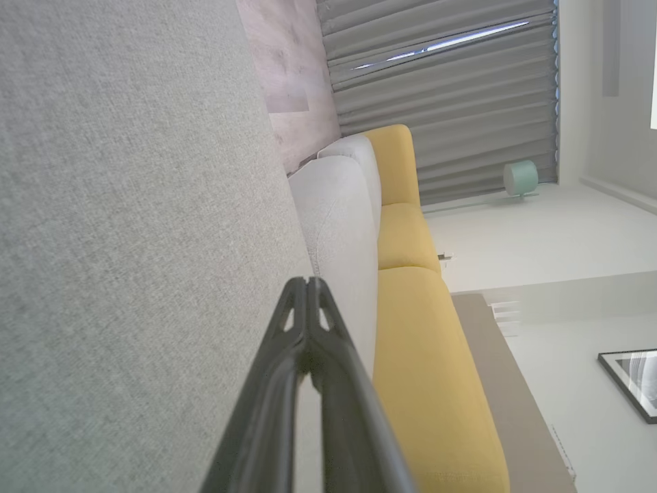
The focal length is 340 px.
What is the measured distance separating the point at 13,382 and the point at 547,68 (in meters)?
4.046

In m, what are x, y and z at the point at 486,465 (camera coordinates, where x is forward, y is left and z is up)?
(0.767, -0.368, -0.511)

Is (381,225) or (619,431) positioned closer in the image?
(619,431)

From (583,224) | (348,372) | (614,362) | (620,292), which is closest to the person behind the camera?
(348,372)

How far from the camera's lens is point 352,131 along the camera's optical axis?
3.546m

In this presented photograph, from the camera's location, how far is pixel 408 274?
167.3cm

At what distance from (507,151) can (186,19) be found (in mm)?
3788

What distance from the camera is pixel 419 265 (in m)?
1.773

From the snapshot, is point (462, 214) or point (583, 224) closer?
point (583, 224)

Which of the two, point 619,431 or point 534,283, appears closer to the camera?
point 619,431

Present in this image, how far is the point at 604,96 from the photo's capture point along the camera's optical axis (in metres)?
2.968

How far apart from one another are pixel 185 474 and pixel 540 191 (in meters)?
3.876

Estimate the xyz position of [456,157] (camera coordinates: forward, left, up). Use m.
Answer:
(3.522, -1.289, 0.900)

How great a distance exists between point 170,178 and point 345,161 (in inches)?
50.54

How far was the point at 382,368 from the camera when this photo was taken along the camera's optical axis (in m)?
1.079

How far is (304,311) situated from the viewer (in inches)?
3.36

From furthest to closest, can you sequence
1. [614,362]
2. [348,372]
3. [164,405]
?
[614,362], [164,405], [348,372]

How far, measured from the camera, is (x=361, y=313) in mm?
851

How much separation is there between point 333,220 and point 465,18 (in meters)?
3.263

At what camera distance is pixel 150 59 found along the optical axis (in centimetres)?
18.4

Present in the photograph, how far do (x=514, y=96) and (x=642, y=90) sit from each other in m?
0.951

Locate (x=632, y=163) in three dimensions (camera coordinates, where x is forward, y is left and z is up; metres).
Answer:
(2.744, -2.400, 0.659)

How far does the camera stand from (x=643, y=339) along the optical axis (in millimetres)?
1720
